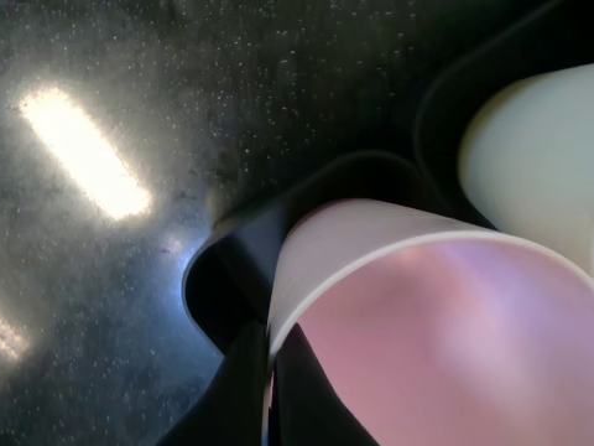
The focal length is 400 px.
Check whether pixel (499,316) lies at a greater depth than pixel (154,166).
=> no
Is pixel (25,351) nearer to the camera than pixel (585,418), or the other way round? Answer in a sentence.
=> Pixel (585,418) is closest.
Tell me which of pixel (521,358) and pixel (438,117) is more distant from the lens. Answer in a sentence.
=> The more distant is pixel (438,117).
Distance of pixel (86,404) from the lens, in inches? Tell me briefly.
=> Roughly 7.3 inches.
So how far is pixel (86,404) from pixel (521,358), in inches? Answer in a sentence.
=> My estimate is 7.3 inches.
